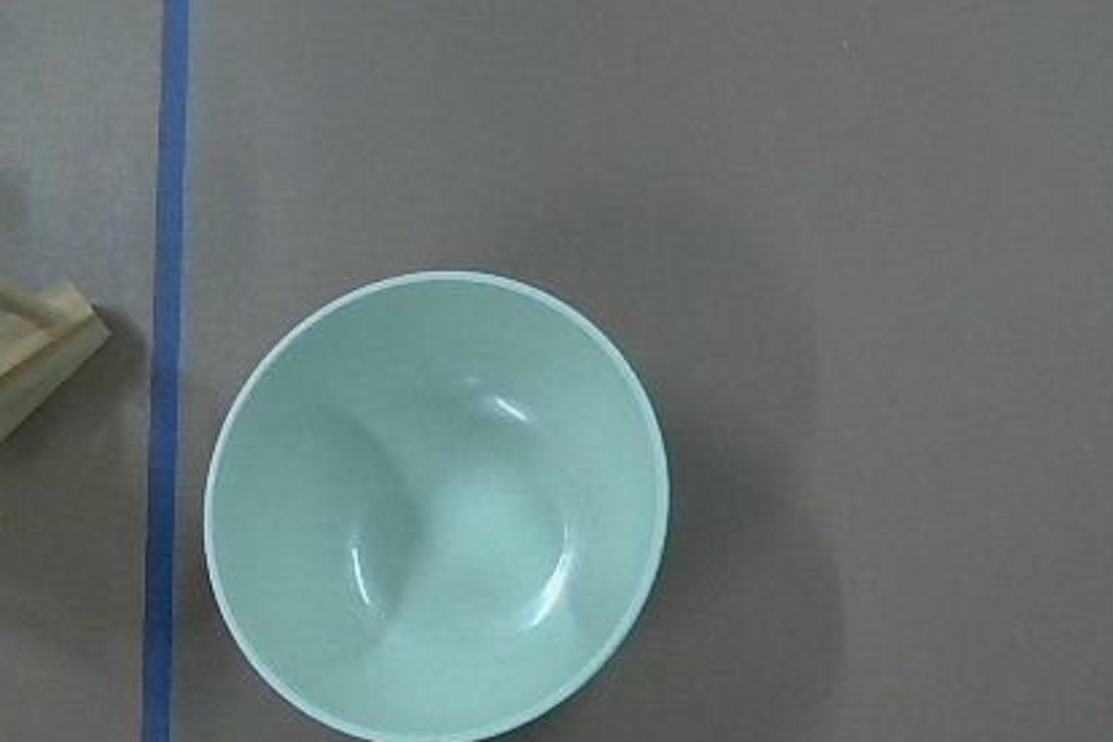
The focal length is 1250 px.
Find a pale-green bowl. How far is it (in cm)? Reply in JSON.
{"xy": [442, 493], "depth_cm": 40.1}
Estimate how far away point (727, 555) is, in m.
0.39
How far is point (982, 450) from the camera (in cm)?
38.1
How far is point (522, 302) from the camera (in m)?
0.36
